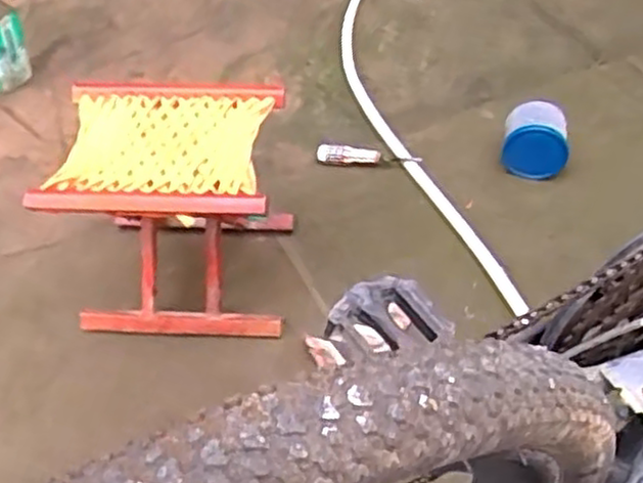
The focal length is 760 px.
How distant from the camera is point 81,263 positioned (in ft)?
4.25

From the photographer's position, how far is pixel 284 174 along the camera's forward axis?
1.43 metres

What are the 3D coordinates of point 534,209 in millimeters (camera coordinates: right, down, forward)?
(371, -56, 1322)

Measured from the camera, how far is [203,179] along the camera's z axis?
1011mm

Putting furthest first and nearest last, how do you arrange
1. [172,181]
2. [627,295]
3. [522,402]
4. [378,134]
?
1. [378,134]
2. [172,181]
3. [627,295]
4. [522,402]

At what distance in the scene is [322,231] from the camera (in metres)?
1.37

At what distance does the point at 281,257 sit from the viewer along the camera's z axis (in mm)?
1335

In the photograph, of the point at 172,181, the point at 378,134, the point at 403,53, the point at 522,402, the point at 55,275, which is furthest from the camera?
the point at 403,53

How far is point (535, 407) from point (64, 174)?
84.8 centimetres

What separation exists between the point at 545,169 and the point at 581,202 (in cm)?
8.8

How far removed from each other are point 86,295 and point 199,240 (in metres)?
0.21

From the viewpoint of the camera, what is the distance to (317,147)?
1.44 meters

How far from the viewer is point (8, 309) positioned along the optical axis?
4.099 feet

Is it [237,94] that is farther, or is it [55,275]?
[55,275]

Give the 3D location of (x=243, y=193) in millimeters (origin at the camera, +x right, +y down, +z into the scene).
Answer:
(-101, -62, 988)

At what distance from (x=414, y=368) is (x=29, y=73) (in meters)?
1.50

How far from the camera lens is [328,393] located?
0.879 feet

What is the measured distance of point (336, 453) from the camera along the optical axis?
0.26 metres

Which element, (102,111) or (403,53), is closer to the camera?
(102,111)

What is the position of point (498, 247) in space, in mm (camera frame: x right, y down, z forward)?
(318, 10, 1363)

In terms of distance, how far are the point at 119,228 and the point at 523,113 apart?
740 millimetres

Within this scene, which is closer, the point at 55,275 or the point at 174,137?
the point at 174,137

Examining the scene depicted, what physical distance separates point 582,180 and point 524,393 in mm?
1084
